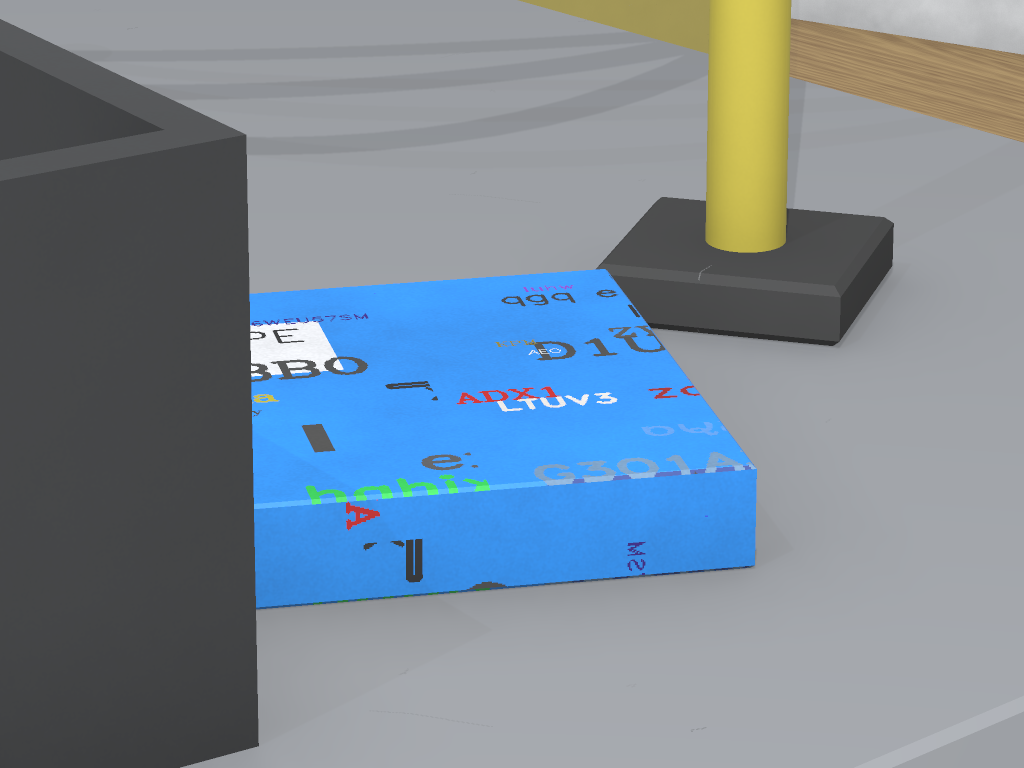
Operator: Need the farther of the point at (x=223, y=62) and the point at (x=62, y=251) from the camera.
Robot: The point at (x=223, y=62)
Operator: the point at (x=796, y=48) vs the box @ (x=480, y=443), which is further away
Robot: The point at (x=796, y=48)
Operator: What is the depth value of the point at (x=501, y=379)?
Robot: 38.0 inches
Operator: which is nearer, the point at (x=301, y=43) or the point at (x=244, y=674)
Robot: The point at (x=244, y=674)
Operator: How much distance separates the camera from the point at (x=415, y=225)?
Robot: 44.9 inches
Operator: Estimate the real-world distance between the point at (x=415, y=225) and the box @ (x=480, y=443).
Robot: 8.6 inches
